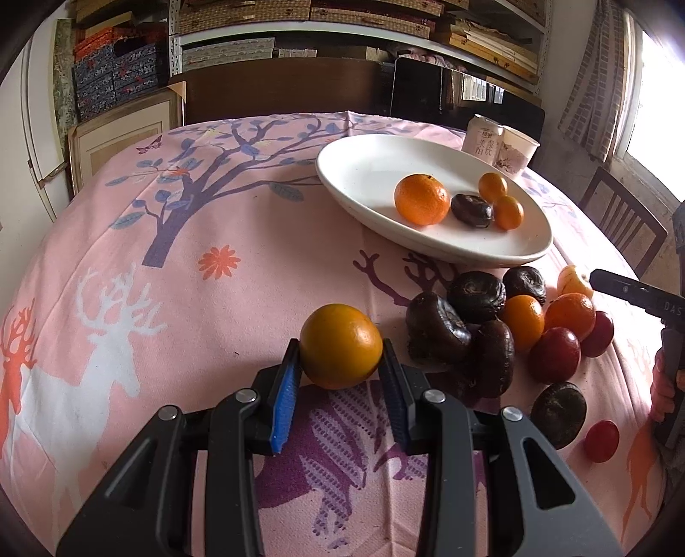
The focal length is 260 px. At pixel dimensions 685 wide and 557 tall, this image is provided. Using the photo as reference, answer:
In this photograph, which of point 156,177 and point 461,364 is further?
point 156,177

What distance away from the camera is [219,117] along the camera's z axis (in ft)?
2.788

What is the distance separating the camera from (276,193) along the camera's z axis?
24.2cm

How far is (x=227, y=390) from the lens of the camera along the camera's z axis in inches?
4.70

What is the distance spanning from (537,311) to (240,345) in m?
0.183

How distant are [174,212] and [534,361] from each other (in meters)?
0.321

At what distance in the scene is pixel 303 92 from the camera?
86.7cm

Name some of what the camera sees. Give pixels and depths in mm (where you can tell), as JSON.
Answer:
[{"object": "round orange", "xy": [341, 347], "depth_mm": 95}, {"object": "dark water chestnut", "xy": [472, 210]}, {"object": "wooden chair", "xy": [621, 214]}, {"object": "white plate", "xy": [364, 172], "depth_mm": 278}]

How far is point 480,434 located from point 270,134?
0.449m

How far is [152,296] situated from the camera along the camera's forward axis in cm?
15.0

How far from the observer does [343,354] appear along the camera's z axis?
0.095 m

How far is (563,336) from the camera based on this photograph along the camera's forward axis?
0.116 metres

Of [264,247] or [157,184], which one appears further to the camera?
[157,184]

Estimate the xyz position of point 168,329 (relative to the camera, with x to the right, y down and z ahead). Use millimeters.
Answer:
(-106, 29, 137)

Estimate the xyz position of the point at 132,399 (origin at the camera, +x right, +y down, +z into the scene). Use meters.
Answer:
(-0.115, 0.065, 0.102)

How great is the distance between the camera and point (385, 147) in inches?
12.21

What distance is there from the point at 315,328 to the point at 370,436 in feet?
0.204

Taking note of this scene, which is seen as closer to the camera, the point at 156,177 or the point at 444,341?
the point at 444,341
